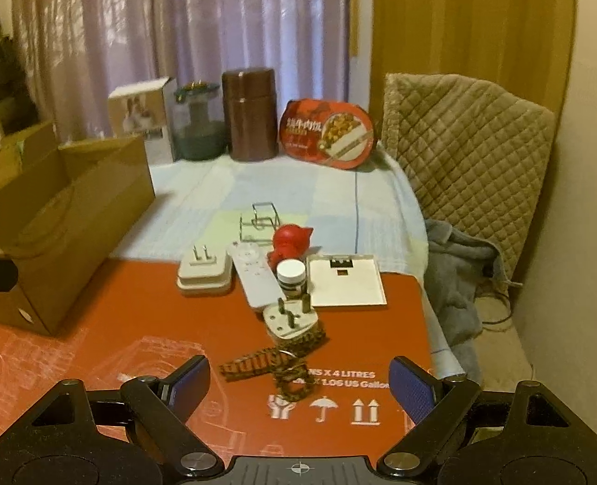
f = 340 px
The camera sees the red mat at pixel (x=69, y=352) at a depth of 32.1 cm.
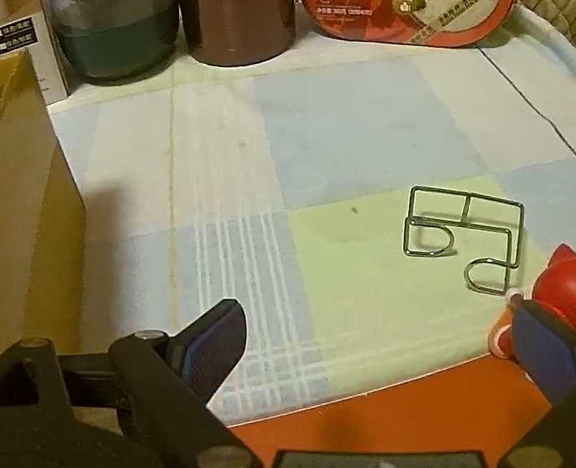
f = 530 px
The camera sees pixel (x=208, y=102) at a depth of 44.1 cm.
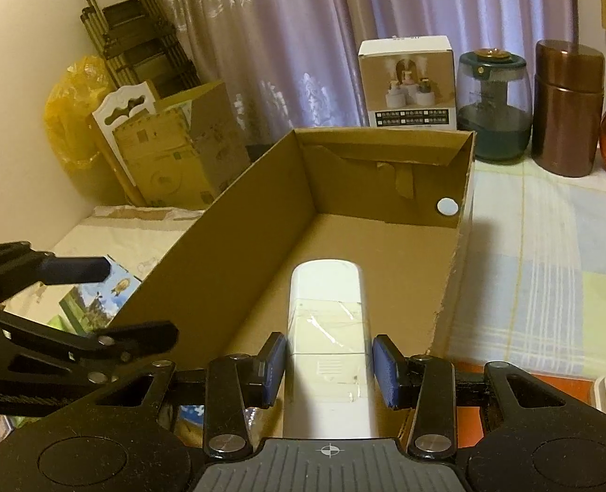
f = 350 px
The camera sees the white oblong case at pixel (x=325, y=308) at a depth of 15.1 cm.
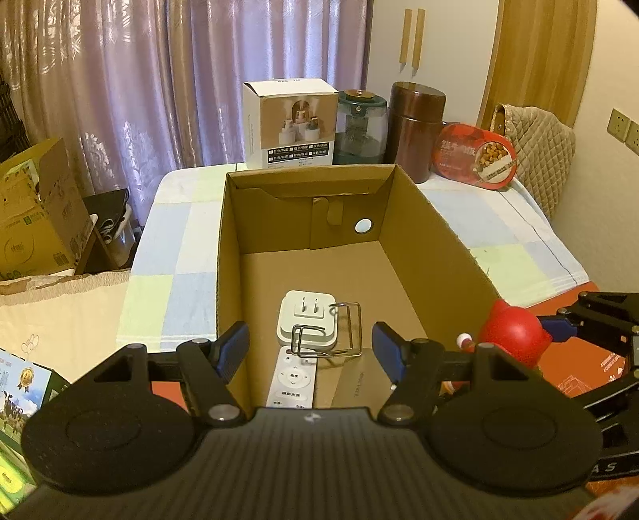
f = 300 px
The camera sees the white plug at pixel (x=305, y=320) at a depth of 30.4 cm.
